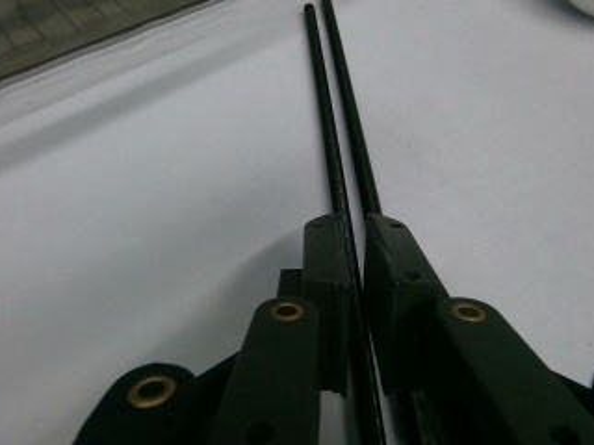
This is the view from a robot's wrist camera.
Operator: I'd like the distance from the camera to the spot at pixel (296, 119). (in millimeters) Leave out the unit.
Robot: 141
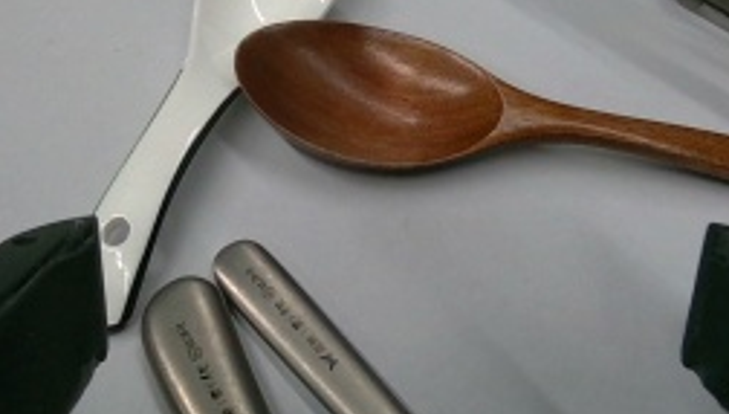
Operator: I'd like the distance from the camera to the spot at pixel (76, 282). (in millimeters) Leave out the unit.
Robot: 68
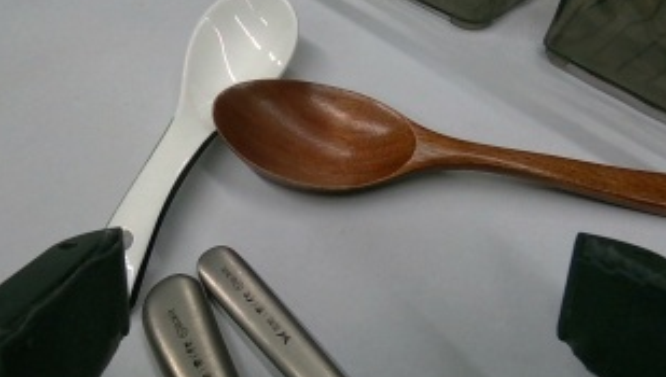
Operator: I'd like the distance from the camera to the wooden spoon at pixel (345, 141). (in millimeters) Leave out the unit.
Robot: 151
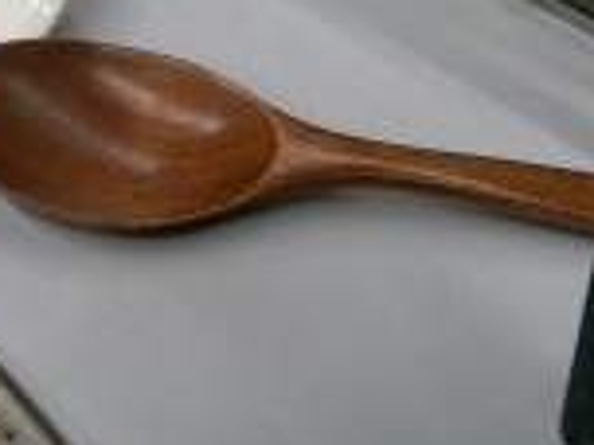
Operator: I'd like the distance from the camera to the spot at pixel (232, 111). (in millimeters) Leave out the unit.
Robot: 162
